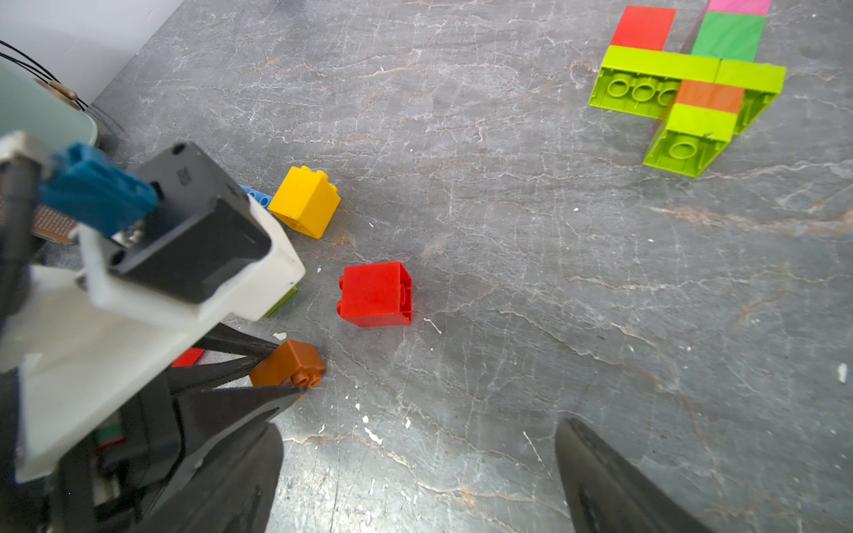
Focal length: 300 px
[request] If a cloth were dragged sideways across the view toward the right, which would be the final one it met, the yellow brick seen at (306, 198) or the long lime green brick seen at (641, 76)? Format: JSON
[reply] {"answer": "the long lime green brick"}
[request] Which half of a non-mirrored copy of this photo contains the long lime green brick seen at (641, 76), right or left? Format: JSON
[reply] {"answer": "right"}
